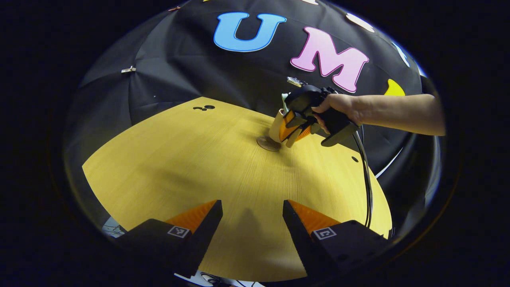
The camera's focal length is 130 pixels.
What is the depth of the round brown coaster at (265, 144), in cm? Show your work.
Real span ≈ 8.9 cm
Opposite edges: (257, 137), (278, 150)
Span in the image = √((278 - 257)² + (150 - 137)²) = 25 px
Distance from the camera = focal length · real span / span in the image = 130 · 8.9 / 25 = 46.3 cm
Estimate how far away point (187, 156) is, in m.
0.277
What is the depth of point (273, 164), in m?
0.346
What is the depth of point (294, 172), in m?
0.338
